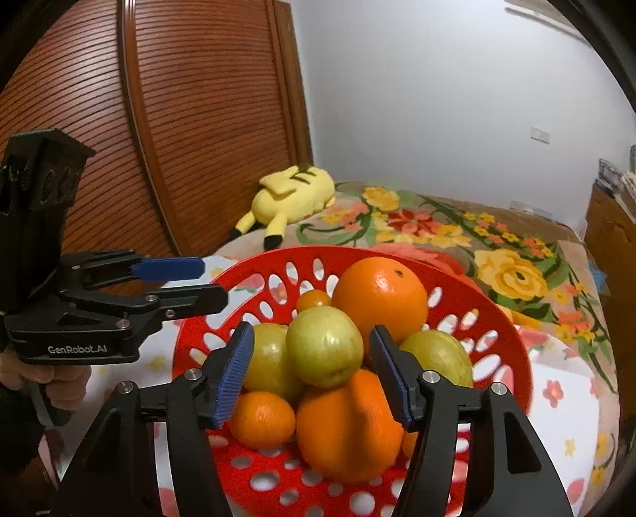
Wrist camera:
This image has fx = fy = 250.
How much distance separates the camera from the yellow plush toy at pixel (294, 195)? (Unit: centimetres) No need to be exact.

I'd estimate 92 centimetres.

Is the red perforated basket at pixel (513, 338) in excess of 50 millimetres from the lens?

yep

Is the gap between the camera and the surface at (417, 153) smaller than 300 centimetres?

yep

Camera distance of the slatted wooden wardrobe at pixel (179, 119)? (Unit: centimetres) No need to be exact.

Close to 60 centimetres.

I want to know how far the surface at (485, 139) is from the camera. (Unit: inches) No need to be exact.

49 inches, roughly.

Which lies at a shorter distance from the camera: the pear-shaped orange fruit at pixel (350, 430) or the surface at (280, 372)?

Closer: the pear-shaped orange fruit at pixel (350, 430)

